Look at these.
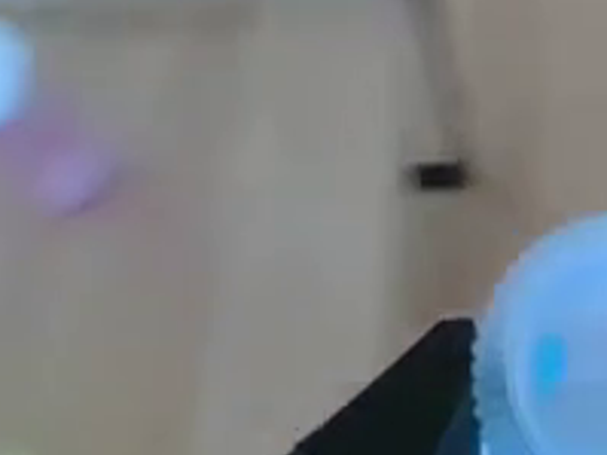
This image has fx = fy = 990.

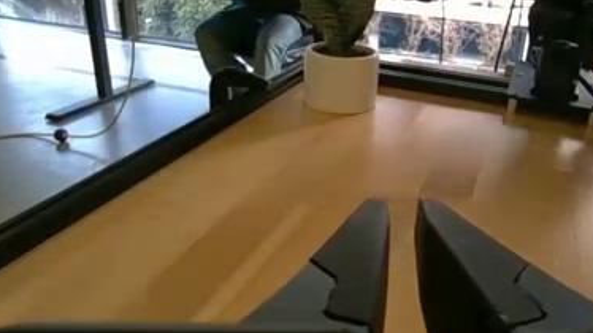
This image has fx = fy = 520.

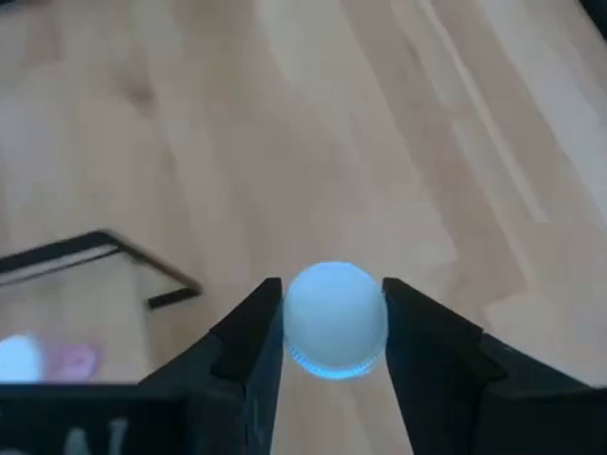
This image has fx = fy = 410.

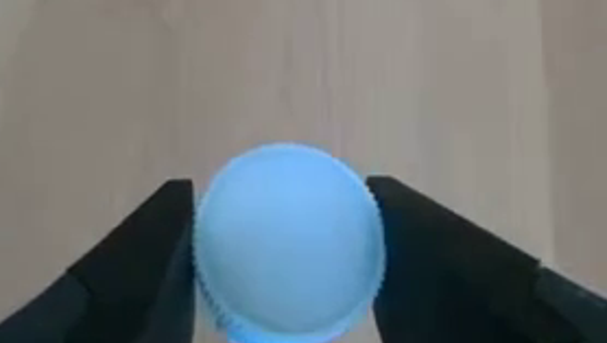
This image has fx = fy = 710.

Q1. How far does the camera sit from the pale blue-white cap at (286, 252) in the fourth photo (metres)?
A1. 0.095 m, roughly.

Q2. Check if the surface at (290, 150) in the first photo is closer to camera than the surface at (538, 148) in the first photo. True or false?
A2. True

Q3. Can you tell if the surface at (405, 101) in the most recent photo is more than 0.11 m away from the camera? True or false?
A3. True

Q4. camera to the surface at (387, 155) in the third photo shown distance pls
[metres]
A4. Close to 0.425 m.

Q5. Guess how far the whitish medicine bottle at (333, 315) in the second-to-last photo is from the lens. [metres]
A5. Depth: 0.097 m.

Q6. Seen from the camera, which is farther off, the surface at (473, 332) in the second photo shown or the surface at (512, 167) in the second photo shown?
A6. I'd go with the surface at (512, 167) in the second photo shown.

